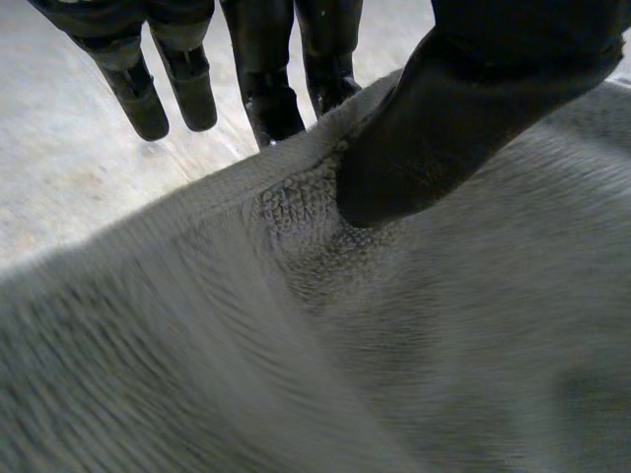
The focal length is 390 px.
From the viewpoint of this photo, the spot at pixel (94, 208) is 688 mm away.
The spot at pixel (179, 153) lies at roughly 783 mm from the camera.
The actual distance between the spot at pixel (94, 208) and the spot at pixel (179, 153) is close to 195 mm.
